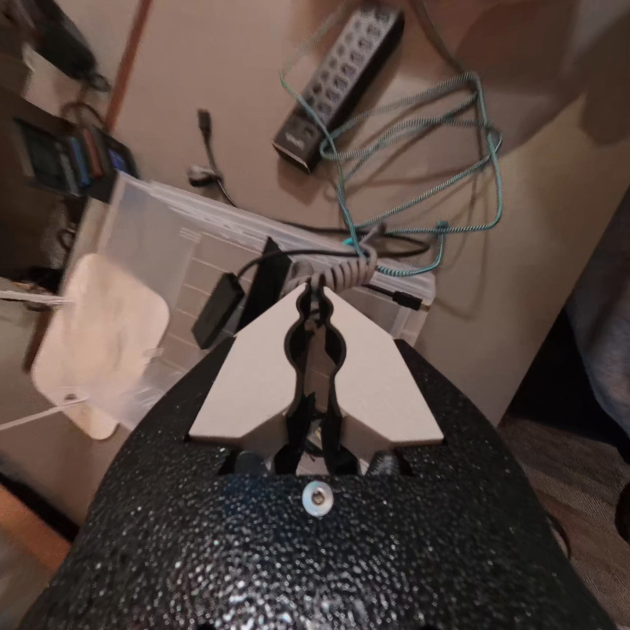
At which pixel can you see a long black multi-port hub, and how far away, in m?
(341,85), 0.270 m

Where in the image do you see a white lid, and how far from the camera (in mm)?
(98, 341), 359 mm

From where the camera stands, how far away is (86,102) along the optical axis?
373 mm

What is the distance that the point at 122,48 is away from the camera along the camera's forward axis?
356mm

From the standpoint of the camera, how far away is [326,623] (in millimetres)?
37

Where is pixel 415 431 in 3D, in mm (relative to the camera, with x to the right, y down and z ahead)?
(25, 29, 65)

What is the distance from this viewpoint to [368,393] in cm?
7.5

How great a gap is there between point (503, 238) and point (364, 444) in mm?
280

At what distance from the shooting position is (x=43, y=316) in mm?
396

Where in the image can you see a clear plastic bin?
(163, 232)

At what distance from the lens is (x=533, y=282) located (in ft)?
0.836

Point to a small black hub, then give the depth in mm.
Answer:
(218,313), 285 mm

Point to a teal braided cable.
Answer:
(496,172)

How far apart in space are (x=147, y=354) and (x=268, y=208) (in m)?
0.244

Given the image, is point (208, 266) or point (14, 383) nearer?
point (208, 266)

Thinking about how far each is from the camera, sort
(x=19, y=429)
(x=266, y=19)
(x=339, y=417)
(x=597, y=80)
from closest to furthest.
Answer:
(x=339, y=417), (x=597, y=80), (x=266, y=19), (x=19, y=429)

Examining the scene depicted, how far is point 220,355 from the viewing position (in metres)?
0.087

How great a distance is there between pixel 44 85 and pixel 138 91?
0.559ft

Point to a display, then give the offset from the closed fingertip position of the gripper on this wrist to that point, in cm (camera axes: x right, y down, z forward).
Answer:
[47, 157], offset (-30.4, -16.3, 14.8)

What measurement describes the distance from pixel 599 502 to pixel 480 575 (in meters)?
1.294

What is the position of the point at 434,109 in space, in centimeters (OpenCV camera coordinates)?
(12.3, -21.2, 27.2)

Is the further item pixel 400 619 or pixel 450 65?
pixel 450 65

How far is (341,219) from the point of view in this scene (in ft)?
0.969
